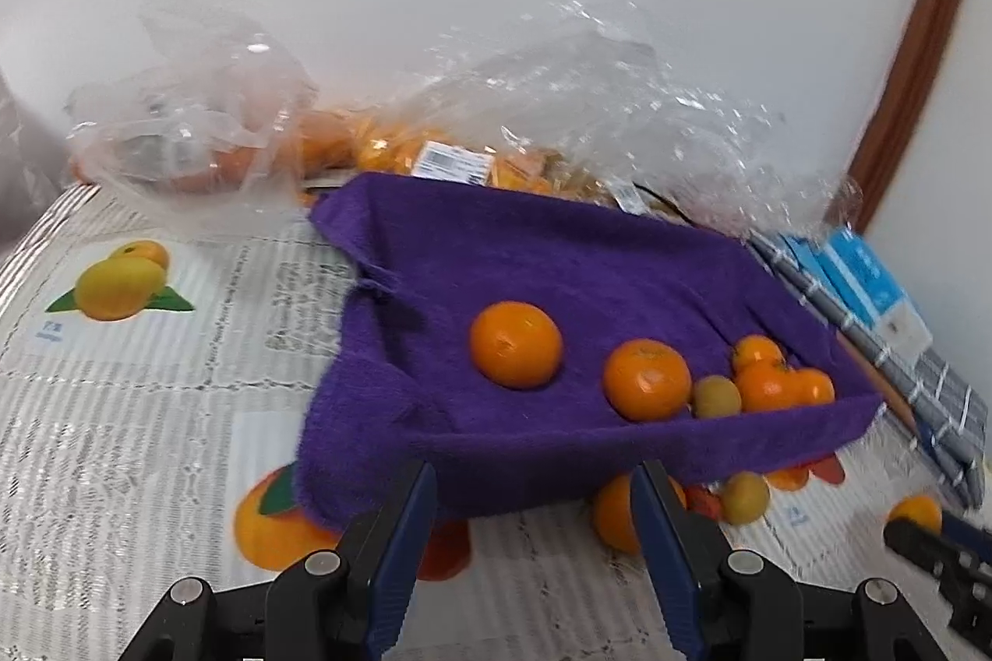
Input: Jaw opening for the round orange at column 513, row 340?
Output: 4.1cm
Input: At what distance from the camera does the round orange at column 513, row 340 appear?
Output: 20.2cm
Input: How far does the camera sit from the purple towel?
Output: 28.6cm
